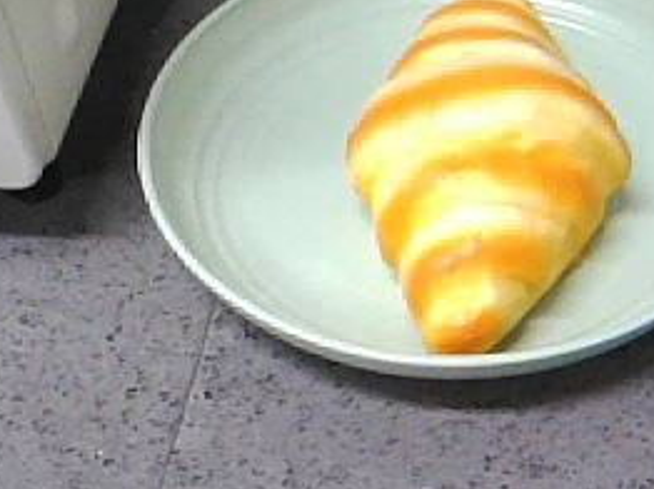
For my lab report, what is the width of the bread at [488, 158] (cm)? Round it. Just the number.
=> 8
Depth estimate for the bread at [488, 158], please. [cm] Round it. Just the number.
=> 34
